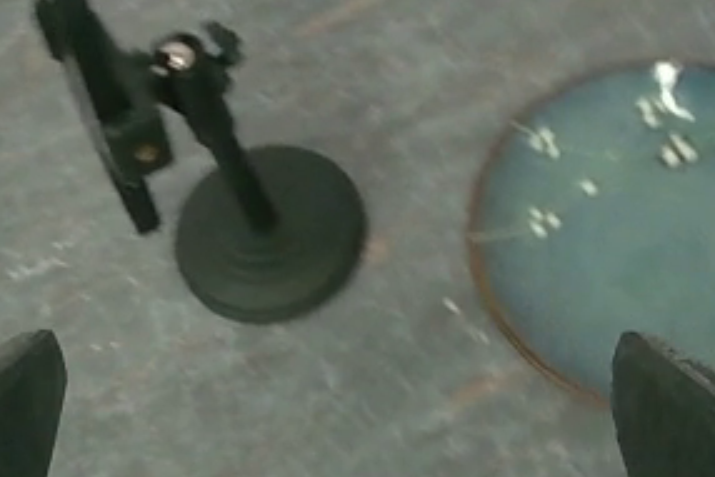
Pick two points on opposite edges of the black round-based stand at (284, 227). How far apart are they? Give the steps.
Physical size ≈ 10.8 cm
Endpoints: (189, 282), (354, 188)
Apparent size = √((354 − 189)² + (282 − 188)²) = 190 px
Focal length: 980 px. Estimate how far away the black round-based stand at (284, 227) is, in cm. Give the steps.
Distance = focal length × physical size / apparent size = 980 × 10.8 / 190 = 55.7 cm
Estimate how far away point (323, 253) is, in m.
0.547
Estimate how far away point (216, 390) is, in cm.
53.5
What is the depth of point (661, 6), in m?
0.611
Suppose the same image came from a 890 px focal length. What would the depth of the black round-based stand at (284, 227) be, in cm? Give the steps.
Distance = focal length × physical size / apparent size = 890 × 10.8 / 190 = 50.6 cm
